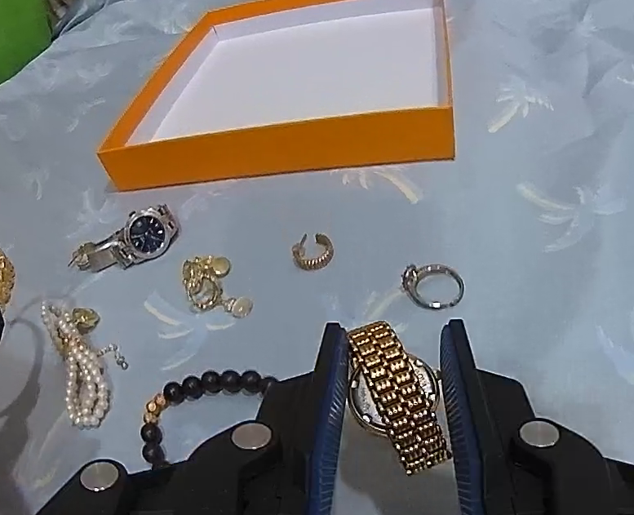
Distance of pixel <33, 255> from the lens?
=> about 28.1 centimeters
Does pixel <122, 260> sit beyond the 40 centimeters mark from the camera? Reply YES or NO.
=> NO
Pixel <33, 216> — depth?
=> about 31.2 centimeters
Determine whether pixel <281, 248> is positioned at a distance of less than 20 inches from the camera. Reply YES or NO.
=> YES
